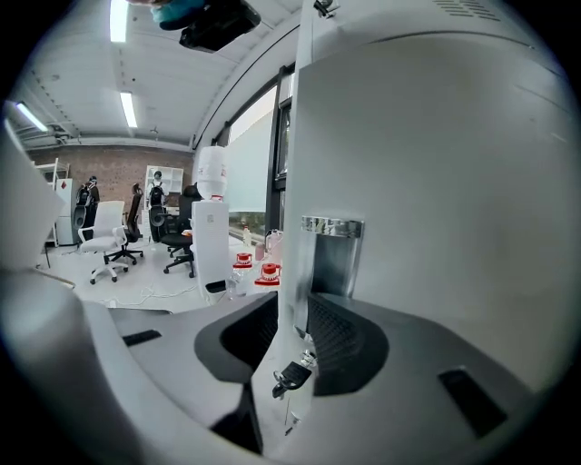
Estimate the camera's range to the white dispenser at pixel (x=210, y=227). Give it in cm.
Around 104.0 cm.
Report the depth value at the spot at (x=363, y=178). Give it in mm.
Around 85 mm.
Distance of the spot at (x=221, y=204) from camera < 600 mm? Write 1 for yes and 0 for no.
0
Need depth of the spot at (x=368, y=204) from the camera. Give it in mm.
Around 85 mm.
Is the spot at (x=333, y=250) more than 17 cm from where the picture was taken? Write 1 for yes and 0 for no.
0
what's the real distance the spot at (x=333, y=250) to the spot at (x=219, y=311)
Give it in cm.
Around 9.0 cm.
